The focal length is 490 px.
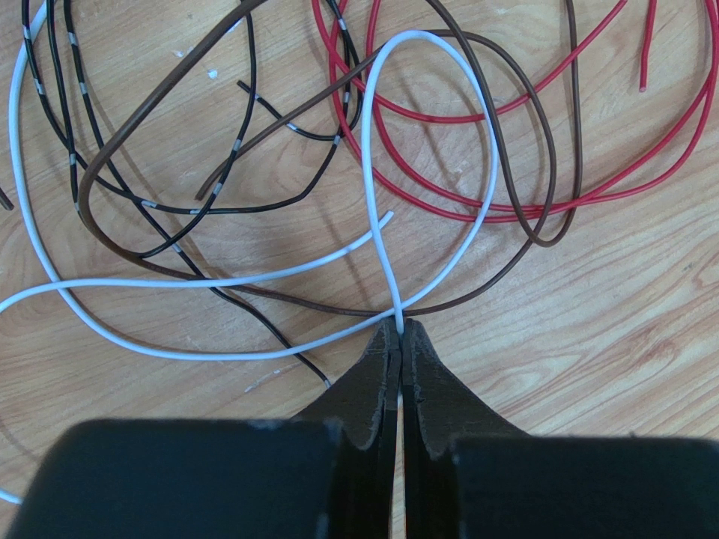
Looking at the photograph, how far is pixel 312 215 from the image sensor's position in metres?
0.146

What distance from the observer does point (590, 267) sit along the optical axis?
0.154m

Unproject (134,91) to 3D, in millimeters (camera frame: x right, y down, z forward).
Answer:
(-61, -49, 138)

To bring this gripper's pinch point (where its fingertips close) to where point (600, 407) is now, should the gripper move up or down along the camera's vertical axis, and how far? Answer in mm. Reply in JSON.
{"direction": "down", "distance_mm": 28}

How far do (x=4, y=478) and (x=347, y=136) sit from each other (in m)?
0.142

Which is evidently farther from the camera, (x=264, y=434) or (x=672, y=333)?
(x=672, y=333)

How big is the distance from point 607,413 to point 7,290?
0.192 metres

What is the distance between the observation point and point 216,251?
0.146m

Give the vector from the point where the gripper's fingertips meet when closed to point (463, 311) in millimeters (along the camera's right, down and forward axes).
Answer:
(21, -7, 5)

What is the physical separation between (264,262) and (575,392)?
0.112 metres

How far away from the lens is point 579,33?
0.470 feet

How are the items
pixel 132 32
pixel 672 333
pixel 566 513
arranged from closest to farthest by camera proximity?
pixel 566 513
pixel 132 32
pixel 672 333

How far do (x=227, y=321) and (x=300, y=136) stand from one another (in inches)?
2.32

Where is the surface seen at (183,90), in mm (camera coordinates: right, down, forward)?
(-48, -50, 139)

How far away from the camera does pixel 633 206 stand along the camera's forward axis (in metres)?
0.152

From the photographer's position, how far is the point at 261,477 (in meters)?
0.031

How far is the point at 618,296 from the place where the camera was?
0.514 ft

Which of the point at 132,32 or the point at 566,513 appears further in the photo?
the point at 132,32

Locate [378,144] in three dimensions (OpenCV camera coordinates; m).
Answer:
(0.006, -0.037, 0.144)

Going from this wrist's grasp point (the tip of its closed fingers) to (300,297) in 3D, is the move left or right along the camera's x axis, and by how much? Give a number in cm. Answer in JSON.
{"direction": "left", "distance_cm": 3.1}

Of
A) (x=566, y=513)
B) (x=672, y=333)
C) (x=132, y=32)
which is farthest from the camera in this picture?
(x=672, y=333)

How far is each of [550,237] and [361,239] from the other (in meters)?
0.061

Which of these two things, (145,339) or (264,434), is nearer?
(264,434)

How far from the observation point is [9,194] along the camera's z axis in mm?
140

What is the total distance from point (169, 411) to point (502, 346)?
106mm

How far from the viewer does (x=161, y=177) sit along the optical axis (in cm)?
14.2

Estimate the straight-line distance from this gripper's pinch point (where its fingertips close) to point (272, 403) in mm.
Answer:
45
